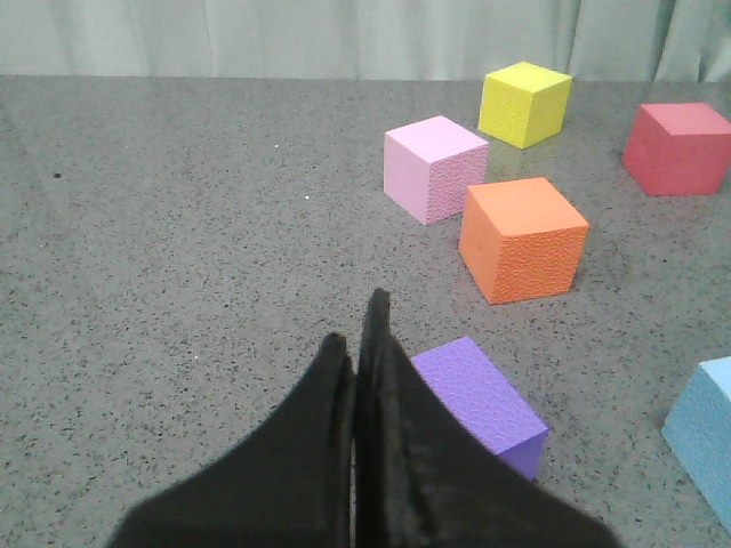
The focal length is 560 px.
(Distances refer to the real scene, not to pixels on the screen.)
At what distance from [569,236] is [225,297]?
9.21 inches

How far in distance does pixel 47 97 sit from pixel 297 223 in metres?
0.409

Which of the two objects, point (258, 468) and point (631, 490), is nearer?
point (258, 468)

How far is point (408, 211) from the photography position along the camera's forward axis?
47.3cm

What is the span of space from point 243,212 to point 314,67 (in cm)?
30.7

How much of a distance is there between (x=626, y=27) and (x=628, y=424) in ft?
1.727

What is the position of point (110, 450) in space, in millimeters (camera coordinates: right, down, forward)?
(-135, 107, 298)

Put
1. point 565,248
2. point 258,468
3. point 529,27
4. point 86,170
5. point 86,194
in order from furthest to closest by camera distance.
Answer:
point 529,27, point 86,170, point 86,194, point 565,248, point 258,468

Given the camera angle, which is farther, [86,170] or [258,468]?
[86,170]

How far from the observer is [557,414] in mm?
315

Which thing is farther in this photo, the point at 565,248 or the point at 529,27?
the point at 529,27

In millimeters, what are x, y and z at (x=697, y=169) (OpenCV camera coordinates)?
(279, -67, 477)

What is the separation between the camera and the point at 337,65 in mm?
705

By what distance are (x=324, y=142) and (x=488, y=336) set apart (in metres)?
0.297

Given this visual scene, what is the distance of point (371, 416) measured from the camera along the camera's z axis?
0.320 feet

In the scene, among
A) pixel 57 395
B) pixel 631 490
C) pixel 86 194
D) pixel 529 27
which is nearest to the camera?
pixel 631 490

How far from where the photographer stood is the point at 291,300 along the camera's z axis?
388 millimetres

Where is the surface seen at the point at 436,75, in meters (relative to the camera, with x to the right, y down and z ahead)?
(0.089, -0.219, 0.712)

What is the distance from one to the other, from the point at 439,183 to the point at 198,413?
243mm

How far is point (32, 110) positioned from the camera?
0.635m

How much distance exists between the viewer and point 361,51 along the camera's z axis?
0.695 metres

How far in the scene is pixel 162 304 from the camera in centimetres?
38.6

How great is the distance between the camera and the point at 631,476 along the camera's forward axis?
11.28 inches
